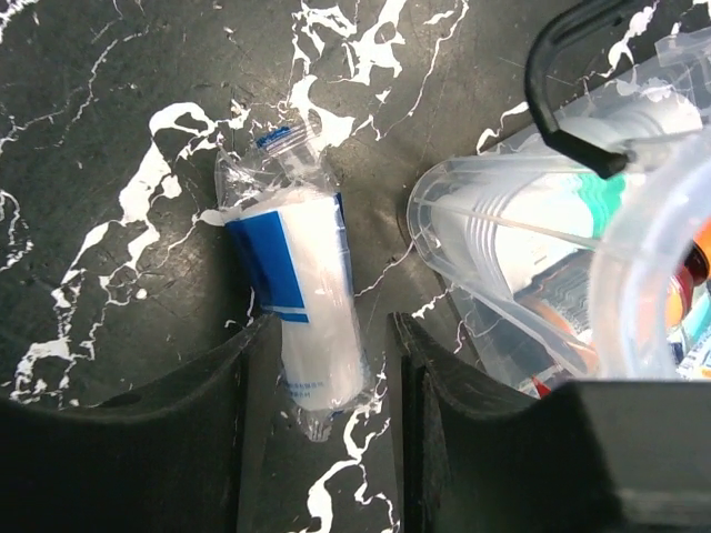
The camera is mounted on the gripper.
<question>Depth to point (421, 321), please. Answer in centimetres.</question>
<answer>Roughly 19.9 centimetres</answer>
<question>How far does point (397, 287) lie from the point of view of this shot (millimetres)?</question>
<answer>Roughly 192 millimetres</answer>
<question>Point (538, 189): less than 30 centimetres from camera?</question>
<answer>Yes</answer>
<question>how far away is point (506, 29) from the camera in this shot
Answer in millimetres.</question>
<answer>Roughly 175 millimetres</answer>
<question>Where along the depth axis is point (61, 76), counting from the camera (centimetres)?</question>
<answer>Roughly 14.5 centimetres</answer>
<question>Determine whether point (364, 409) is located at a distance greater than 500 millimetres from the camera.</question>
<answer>No</answer>
